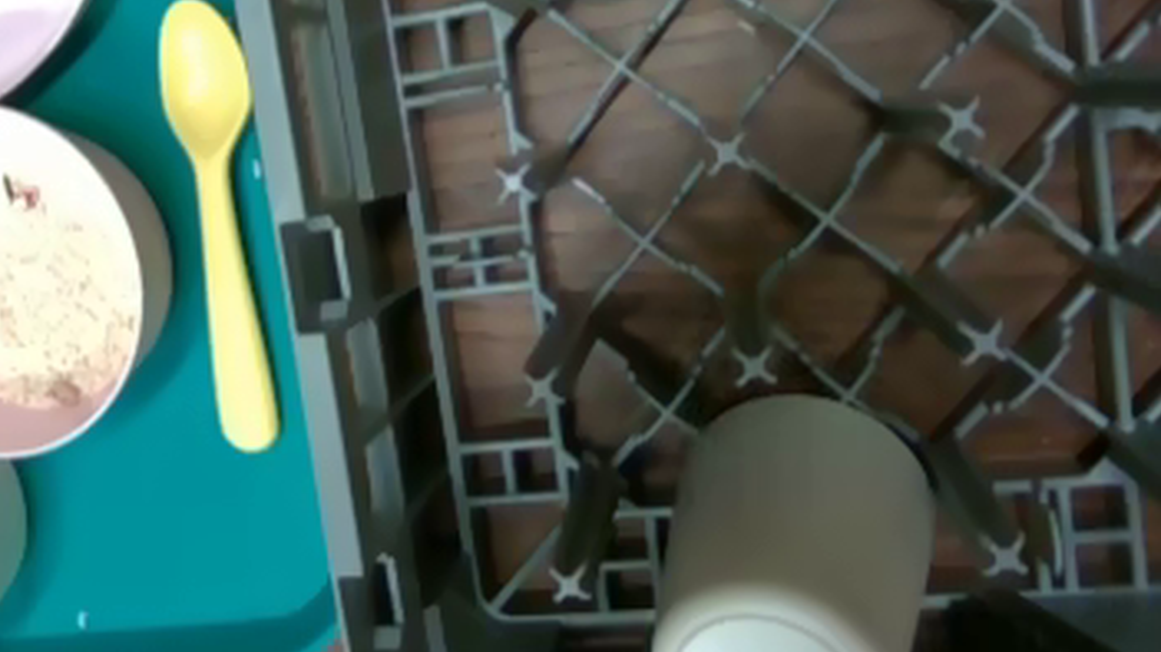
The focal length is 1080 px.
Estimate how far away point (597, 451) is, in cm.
35.7
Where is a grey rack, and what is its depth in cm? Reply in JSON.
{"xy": [663, 190], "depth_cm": 34.2}
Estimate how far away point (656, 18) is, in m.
0.332
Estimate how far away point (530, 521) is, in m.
0.365
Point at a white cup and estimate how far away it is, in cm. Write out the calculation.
Pixel: (802, 514)
Opposite edges: (668, 563), (917, 613)
Size in the image = √((917 − 668)² + (613 − 563)²) = 254 px
Physical size ≈ 6.0 cm
Distance from the camera = focal length × physical size / size in the image = 1080 × 6.0 / 254 = 25.5 cm
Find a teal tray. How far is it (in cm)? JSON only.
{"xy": [170, 590], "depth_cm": 41.3}
